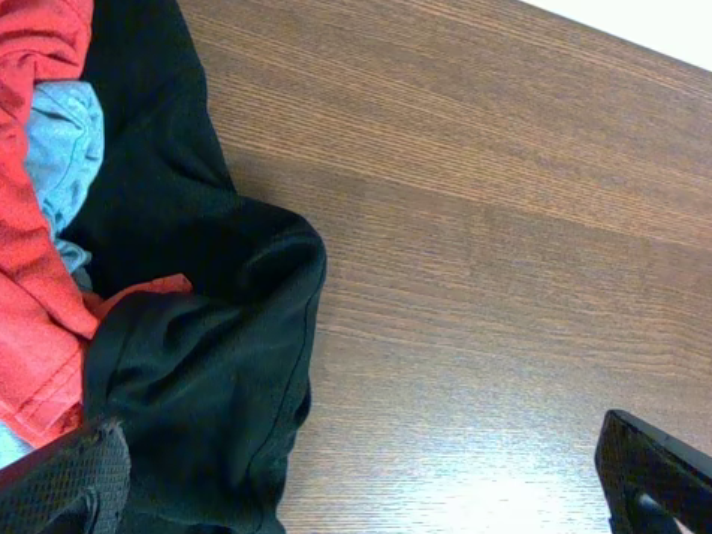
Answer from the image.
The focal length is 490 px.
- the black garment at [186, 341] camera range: 23 centimetres.
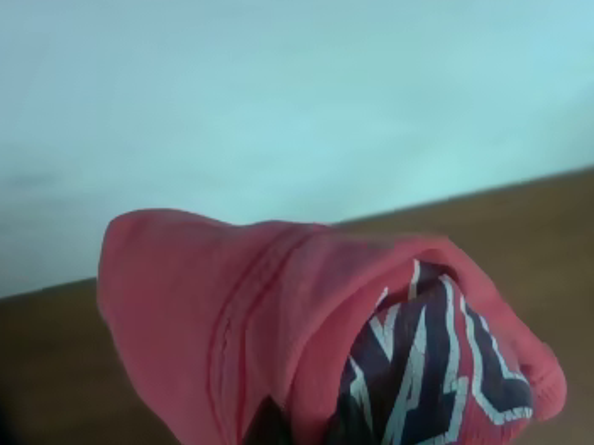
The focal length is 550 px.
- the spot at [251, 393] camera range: 10 centimetres.
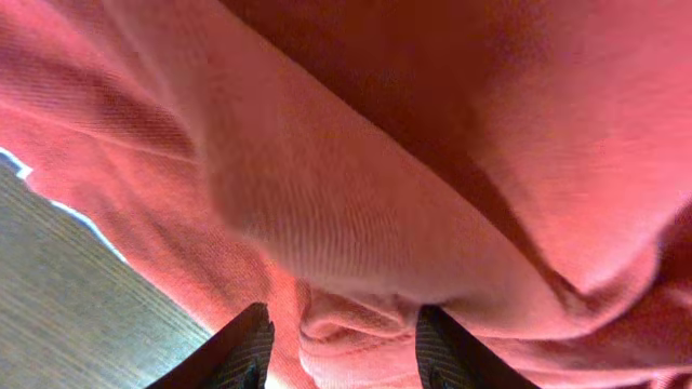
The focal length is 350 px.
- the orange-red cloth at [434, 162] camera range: 9 centimetres.
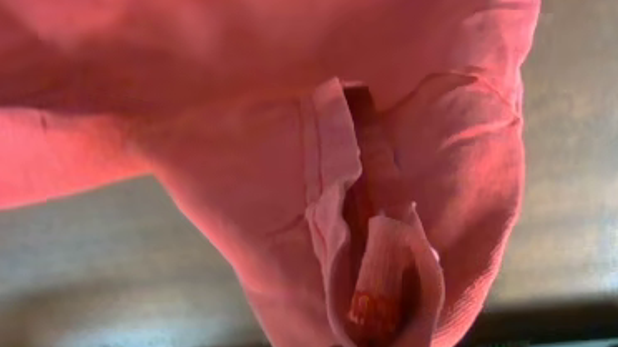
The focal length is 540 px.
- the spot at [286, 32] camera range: 36 centimetres.
